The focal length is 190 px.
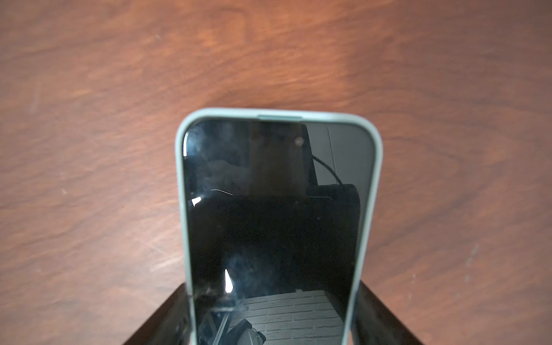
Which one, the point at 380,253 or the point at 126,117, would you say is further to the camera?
the point at 380,253

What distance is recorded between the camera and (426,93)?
0.083m

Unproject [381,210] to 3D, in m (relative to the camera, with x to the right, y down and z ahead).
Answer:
(0.053, 0.017, 0.095)

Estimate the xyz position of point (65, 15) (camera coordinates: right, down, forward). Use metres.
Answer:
(-0.069, -0.050, 0.064)

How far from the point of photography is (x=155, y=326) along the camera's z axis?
0.210 feet

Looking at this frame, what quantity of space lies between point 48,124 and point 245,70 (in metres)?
0.076

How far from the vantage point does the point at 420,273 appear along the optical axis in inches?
4.23

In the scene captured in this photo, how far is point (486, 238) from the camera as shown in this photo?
0.347 feet

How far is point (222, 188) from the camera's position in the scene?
70 millimetres

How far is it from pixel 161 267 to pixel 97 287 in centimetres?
3.1

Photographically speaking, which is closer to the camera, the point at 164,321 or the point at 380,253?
the point at 164,321

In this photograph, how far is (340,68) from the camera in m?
0.076

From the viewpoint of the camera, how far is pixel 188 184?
0.227ft

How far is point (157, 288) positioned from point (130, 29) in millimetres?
103

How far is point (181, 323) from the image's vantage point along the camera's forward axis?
7.8 cm

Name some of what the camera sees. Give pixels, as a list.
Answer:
- phone (274, 209)

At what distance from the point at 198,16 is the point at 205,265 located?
0.086 m
